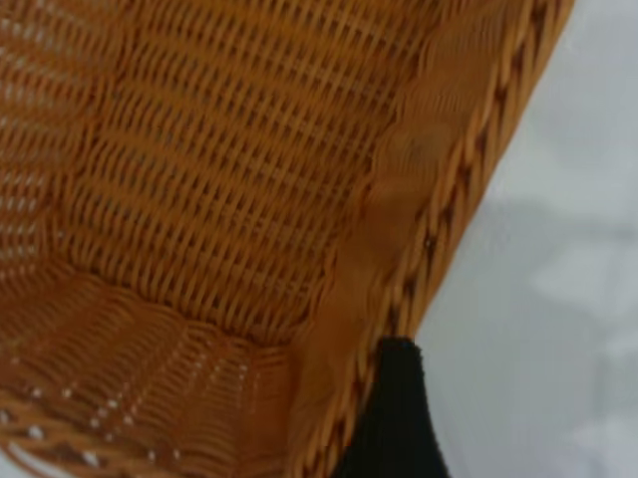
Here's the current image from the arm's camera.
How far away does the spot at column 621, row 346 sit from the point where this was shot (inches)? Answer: 10.6
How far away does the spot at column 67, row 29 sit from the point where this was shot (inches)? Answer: 10.2
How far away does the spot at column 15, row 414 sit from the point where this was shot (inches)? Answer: 7.8
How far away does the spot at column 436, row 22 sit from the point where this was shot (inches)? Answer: 10.1
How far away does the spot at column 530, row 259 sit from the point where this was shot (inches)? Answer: 10.8
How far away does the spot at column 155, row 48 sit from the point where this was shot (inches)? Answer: 11.0
